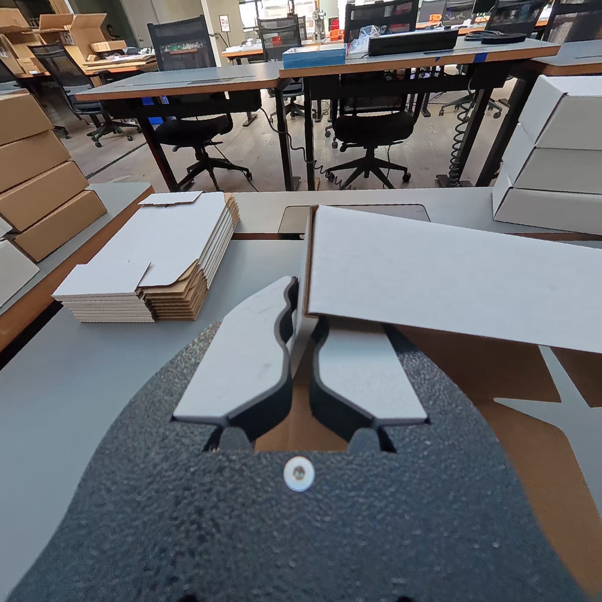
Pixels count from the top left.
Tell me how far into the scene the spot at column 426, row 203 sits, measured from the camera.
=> The depth is 466 millimetres.
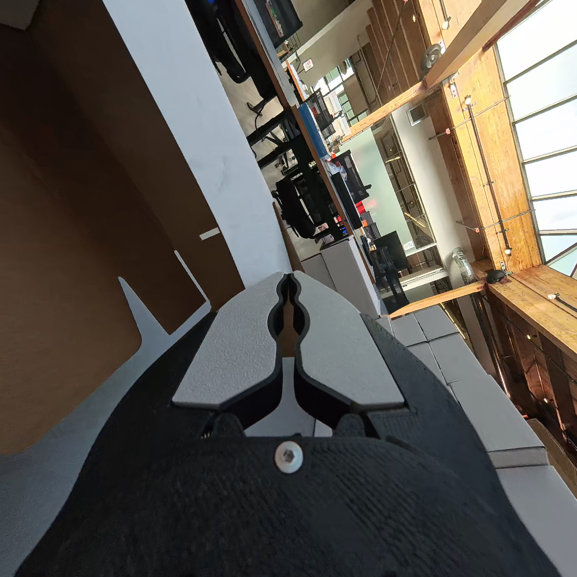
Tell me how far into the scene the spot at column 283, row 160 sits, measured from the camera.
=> The depth is 4043 millimetres.
